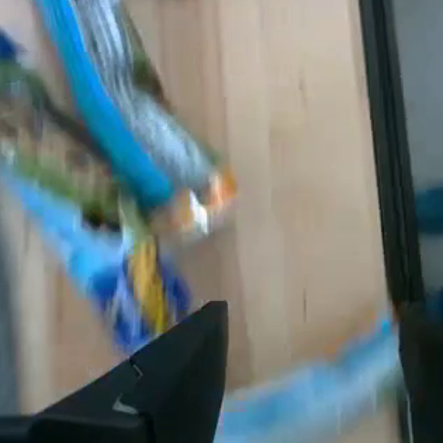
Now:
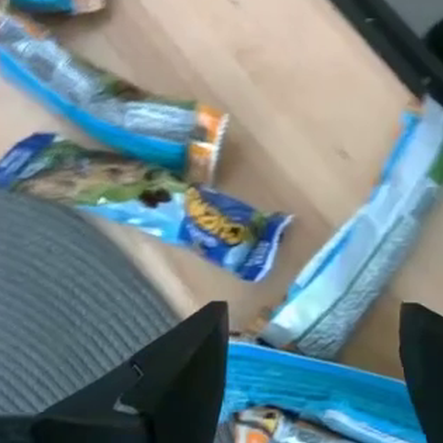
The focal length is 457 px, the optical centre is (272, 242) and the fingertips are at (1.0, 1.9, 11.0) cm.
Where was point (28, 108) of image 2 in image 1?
out of view
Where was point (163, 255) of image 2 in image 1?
[52, 286]
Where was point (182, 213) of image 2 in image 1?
[120, 257]
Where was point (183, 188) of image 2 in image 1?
[141, 231]
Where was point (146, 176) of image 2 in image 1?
[111, 192]
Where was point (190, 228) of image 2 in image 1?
[120, 285]
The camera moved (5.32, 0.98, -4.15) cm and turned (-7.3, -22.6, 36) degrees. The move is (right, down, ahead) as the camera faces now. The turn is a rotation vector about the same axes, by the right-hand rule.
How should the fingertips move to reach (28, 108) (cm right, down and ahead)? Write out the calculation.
Same point in image 1: out of view, so can't triangulate
Estimated depth ~ 22.6 cm
Right of the camera ~ -12.2 cm
Down from the camera ~ -6.7 cm
Offset = (right, down, depth) - fingertips = (-12.2, -6.7, 22.6) - (1.0, 1.9, 11.0) = (-13.2, -8.6, 11.6) cm
Would the fingertips close on that exact spot? no
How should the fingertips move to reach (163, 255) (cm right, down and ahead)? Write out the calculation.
Same point in image 1: (52, 286)
Lens distortion: small
Corrected for the turn = (52, 286) rotated by (7.3, 22.6, -36) degrees = (281, 286)
Parallax in x = 281 - 163 = 118 px
Pixels from centre = 281 - 272 = 9 px
Depth = (focal length * move right - pixels from centre * move ahead) / parallax = (457 * 5.32 - 9 * (-4.15)) / 118 = (2431.24 - (-37.35)) / 118 = 2468.59 / 118 = 20.9 cm
Right of the camera = (x - centre x) * depth / focal length = (163 - 272) * 20.9 / 457 = -5.0 cm
Down from the camera = (y - centre y) * depth / focal length = (255 - 242) * 20.9 / 457 = 0.6 cm
Offset = (right, down, depth) - fingertips = (-5.0, 0.6, 20.9) - (1.0, 1.9, 11.0) = (-6.0, -1.3, 9.9) cm
Would the fingertips close on that exact spot? no
